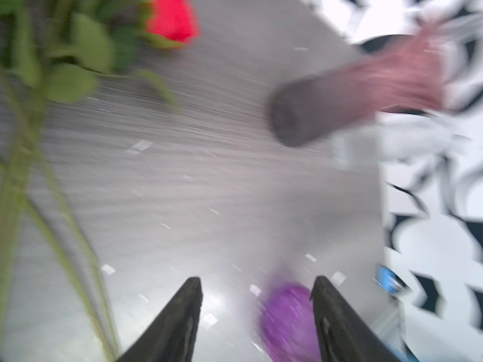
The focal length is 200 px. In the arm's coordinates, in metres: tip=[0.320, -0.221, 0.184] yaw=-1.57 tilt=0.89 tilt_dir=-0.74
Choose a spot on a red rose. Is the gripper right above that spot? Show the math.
Red rose: at (172, 21)
Where the gripper would land: (156, 241)
Offset right in the image ≈ -0.010 m, ignoring height (the point only appears right of the landing spot because of the viewpoint)
Offset up in the image ≈ 0.214 m
Image right, in the arm's axes = (cos(yaw), sin(yaw)) = (cos(-1.57), sin(-1.57)) = (0.001, -1.000)
Image up, in the arm's axes = (-sin(yaw), cos(yaw)) = (1.000, 0.001)
Move = offset right × image right + offset up × image up = -0.010 × (0.001, -1.000) + 0.214 × (1.000, 0.001) = (0.214, 0.010) m
New position = tip + move = (0.320, -0.221) + (0.214, 0.010) = (0.534, -0.211) m
Length of the move = √(0.214² + 0.010²) = 0.214 m
Lined up (within 0.02 m)? 0.214 ≥ 0.02, so no
